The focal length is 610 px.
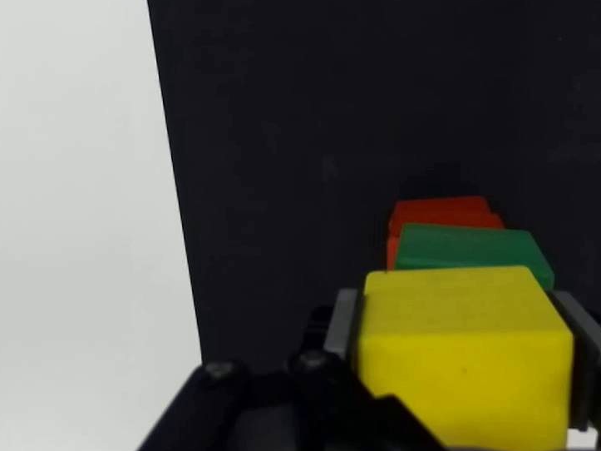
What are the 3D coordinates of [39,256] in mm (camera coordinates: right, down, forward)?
(-174, 22, 424)

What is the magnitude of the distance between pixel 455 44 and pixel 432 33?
0.043 feet

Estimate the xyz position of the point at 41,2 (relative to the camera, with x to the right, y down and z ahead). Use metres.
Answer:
(-0.149, -0.129, 0.374)

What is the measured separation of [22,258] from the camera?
16.84 inches

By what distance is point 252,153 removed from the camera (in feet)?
1.197

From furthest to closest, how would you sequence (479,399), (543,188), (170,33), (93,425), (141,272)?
(93,425) → (141,272) → (170,33) → (543,188) → (479,399)

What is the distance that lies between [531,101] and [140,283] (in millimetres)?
268

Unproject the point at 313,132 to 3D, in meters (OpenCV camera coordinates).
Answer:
(0.008, -0.053, 0.352)

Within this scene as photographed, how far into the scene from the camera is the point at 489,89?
0.323 metres

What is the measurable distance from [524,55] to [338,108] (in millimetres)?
103

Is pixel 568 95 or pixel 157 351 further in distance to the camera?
pixel 157 351

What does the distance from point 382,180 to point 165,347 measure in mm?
192

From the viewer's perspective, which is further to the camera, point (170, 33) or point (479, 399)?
point (170, 33)

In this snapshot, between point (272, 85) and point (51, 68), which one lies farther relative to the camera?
point (51, 68)

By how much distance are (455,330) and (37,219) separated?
34.6cm

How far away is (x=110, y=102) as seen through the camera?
1.249ft

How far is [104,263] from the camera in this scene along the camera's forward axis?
16.30 inches

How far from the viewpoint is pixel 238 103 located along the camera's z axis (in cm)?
35.8

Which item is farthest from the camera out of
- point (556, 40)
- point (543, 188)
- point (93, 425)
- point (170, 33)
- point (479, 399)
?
point (93, 425)

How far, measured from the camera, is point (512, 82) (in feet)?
1.049

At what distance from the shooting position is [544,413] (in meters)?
0.141

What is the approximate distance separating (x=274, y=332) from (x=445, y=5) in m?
0.220

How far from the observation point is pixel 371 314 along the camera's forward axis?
0.510 ft
